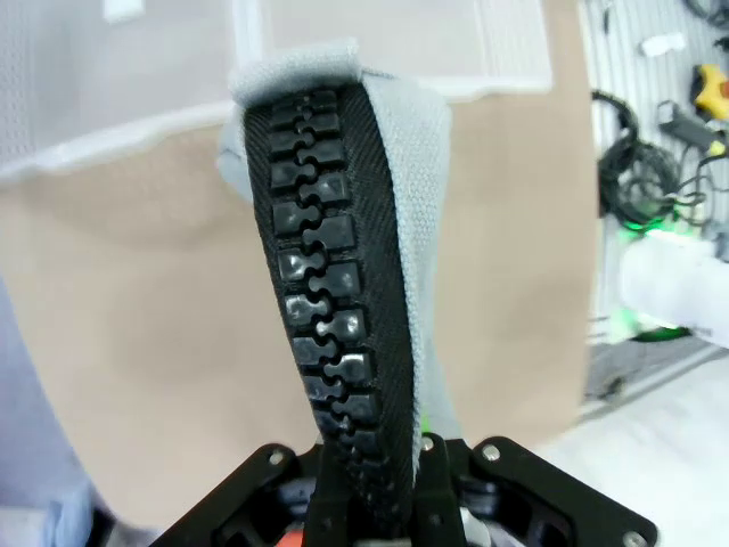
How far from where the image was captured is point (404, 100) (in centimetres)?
8.2

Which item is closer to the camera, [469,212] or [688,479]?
[469,212]

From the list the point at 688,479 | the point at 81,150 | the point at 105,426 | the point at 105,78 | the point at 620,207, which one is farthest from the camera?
the point at 688,479

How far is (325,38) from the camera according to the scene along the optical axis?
28.7 cm

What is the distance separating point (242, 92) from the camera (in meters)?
0.078

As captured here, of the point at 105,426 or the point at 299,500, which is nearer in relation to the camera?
the point at 299,500

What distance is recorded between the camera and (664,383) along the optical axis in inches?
67.11

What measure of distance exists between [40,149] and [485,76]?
0.389 meters

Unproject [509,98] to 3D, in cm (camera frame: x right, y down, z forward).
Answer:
(13.0, -16.5, 33.5)

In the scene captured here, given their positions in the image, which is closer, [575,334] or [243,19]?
[243,19]

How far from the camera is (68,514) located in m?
1.098

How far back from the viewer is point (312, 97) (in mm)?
73

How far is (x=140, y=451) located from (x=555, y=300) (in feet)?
1.524

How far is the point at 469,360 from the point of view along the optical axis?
1.328 ft

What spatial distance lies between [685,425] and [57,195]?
90.12 inches

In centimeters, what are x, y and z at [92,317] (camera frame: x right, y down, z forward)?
(-24.4, 3.3, 31.2)

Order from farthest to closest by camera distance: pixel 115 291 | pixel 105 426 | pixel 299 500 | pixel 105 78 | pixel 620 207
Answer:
pixel 620 207 > pixel 105 426 > pixel 115 291 > pixel 105 78 > pixel 299 500

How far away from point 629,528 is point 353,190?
8.9cm

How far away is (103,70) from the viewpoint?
254 millimetres

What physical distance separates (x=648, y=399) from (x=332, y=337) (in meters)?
2.222

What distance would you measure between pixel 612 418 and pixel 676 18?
175.9cm

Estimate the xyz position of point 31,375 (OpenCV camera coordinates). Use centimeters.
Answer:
(-126.8, 36.0, 116.5)

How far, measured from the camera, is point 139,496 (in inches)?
14.72
